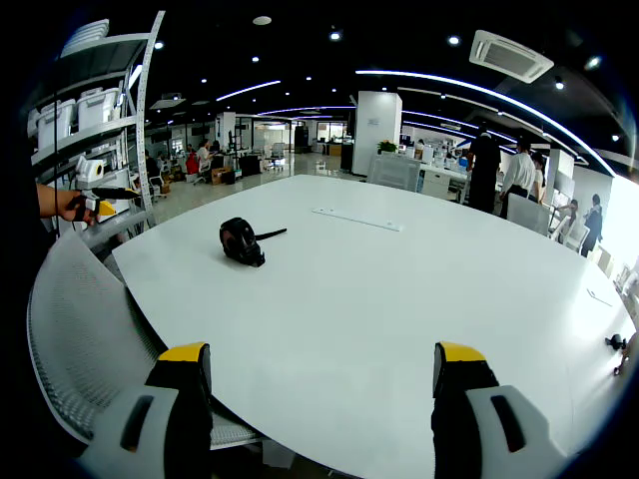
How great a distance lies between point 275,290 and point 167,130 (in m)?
7.025

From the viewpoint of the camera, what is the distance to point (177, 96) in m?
3.106

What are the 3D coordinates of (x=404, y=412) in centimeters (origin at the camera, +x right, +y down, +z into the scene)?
(9.3, 18.7, 16.9)

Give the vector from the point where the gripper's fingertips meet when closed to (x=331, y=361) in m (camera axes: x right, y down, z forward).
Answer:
(0.008, 0.084, 0.113)

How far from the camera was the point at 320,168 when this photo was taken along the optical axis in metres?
4.502

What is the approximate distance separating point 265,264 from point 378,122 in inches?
177.98

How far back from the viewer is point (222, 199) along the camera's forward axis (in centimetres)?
83.1

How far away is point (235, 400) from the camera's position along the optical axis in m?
0.177

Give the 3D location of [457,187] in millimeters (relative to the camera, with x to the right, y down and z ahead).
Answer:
(2100, -928, 2699)

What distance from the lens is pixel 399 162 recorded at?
1.536 metres

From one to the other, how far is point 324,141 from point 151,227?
16.942ft

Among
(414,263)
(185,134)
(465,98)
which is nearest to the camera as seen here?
(414,263)

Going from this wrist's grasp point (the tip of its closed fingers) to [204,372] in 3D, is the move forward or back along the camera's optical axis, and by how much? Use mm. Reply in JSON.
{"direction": "back", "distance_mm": 71}

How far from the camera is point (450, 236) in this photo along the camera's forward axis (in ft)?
1.918

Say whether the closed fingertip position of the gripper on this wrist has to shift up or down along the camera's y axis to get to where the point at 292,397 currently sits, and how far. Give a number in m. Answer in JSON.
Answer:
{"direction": "down", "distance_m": 0.108}

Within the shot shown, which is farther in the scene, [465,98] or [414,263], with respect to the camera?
[465,98]

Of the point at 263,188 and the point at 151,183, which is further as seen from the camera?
the point at 151,183

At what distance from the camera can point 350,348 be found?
0.257m

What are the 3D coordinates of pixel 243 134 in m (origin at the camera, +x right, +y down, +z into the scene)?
(-2.228, -3.156, 5.006)

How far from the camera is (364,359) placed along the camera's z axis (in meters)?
0.240

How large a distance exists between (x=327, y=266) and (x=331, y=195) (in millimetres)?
546

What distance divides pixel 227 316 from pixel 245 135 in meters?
6.078

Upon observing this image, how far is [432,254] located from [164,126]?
7227mm

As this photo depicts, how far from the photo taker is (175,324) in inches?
10.22

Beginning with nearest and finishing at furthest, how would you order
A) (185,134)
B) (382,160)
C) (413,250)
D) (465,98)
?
(413,250) < (382,160) < (465,98) < (185,134)

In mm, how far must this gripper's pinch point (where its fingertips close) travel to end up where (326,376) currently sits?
133
